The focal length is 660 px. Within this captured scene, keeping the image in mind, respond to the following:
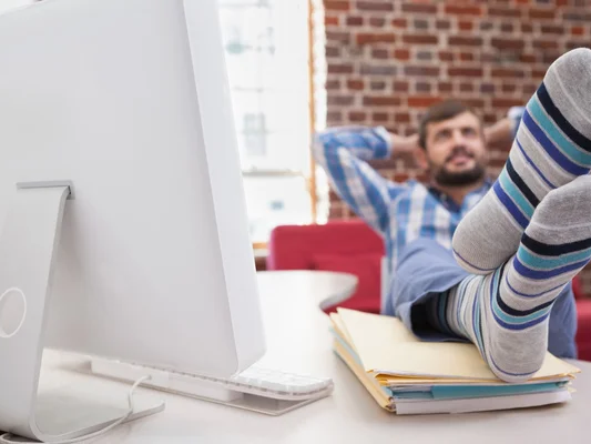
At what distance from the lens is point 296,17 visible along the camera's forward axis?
11.9ft

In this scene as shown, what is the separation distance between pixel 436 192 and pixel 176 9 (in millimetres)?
1809

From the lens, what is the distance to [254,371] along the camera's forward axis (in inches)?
31.0

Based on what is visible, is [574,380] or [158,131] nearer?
[158,131]

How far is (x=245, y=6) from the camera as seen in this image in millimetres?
3603

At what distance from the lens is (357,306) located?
2.87m

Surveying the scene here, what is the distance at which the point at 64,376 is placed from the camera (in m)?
0.86

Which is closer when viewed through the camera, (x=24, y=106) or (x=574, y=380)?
(x=24, y=106)

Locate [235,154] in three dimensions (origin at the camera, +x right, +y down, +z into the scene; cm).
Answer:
(-5, -6, 59)

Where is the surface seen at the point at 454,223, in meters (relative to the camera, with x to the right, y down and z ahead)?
(0.50, 0.01, 2.06)

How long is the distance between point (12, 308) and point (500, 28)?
11.7 ft

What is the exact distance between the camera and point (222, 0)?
11.8ft

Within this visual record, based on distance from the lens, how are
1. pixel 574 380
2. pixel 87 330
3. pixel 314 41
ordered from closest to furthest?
1. pixel 87 330
2. pixel 574 380
3. pixel 314 41

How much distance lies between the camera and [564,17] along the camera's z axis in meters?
3.78

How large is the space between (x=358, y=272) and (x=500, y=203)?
2279 millimetres

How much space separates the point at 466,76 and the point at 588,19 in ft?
2.63

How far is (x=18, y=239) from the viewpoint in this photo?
68 cm

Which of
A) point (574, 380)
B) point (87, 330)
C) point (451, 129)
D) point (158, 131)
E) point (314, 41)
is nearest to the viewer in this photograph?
point (158, 131)

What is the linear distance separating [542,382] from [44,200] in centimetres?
56

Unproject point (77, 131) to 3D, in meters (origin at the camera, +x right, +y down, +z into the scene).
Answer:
(-0.21, -0.09, 0.63)

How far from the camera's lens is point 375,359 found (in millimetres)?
751

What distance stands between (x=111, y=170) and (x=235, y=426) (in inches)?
11.2
